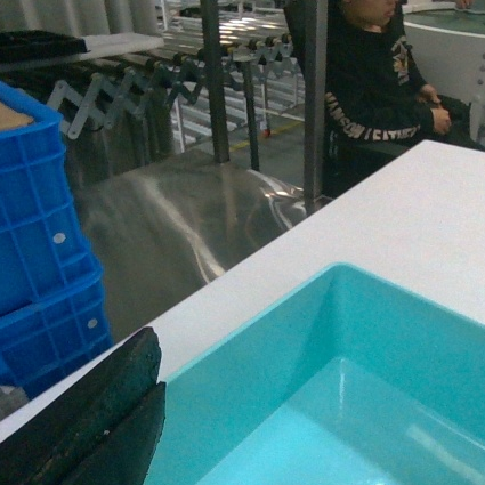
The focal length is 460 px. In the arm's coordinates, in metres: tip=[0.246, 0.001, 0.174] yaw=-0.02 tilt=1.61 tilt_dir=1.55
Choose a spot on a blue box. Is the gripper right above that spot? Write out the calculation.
Blue box: at (13, 247)
Where the gripper would land: below the image
Offset right in the image ≈ -0.265 m
Offset up in the image ≈ 0.265 m
Image right, in the arm's axes = (cos(yaw), sin(yaw)) = (cos(-0.02), sin(-0.02)) = (1.000, -0.020)
Image up, in the arm's axes = (-sin(yaw), cos(yaw)) = (0.020, 1.000)
Move = offset right × image right + offset up × image up = -0.265 × (1.000, -0.020) + 0.265 × (0.020, 1.000) = (-0.260, 0.270) m
New position = tip + move = (0.246, 0.001) + (-0.260, 0.270) = (-0.014, 0.271) m
Distance to move = √((-0.260)² + 0.270²) = 0.375 m
Lined up (within 0.02 m)? 0.375 ≥ 0.02, so no
